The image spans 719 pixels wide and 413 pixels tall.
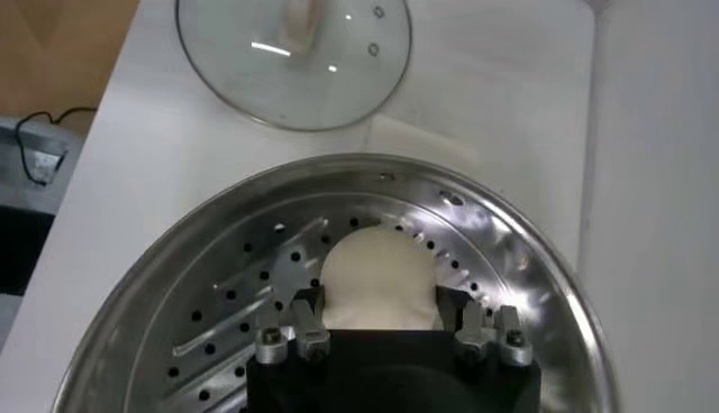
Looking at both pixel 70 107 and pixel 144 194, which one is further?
pixel 70 107

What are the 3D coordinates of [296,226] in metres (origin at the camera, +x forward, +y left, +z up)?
(0.262, 0.048, -0.013)

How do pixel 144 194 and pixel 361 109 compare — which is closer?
pixel 144 194

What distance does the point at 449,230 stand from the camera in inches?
10.62

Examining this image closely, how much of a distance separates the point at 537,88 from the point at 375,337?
0.479 m

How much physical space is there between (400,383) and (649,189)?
1.409ft

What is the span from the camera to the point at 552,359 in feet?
0.779

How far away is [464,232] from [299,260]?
0.397ft

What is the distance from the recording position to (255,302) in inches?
10.38

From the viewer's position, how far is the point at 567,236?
0.483 m

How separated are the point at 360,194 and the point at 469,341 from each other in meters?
0.148

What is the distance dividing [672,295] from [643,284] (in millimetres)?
31

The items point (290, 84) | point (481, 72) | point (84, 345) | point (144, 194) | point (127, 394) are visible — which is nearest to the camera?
point (84, 345)

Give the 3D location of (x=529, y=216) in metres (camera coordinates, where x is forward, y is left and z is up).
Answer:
(0.475, -0.215, -0.010)

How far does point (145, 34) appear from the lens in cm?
41.1

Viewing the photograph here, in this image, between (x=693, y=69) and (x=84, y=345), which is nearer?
(x=84, y=345)

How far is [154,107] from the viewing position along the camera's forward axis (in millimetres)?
399

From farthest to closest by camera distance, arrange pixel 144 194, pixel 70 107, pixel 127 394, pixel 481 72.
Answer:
pixel 70 107
pixel 481 72
pixel 144 194
pixel 127 394

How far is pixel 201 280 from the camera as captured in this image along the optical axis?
23.6cm

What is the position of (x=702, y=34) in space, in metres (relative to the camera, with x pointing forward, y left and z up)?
(0.400, -0.370, 0.190)

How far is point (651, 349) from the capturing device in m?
0.374

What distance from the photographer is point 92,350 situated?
0.170 meters

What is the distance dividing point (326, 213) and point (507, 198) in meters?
0.295
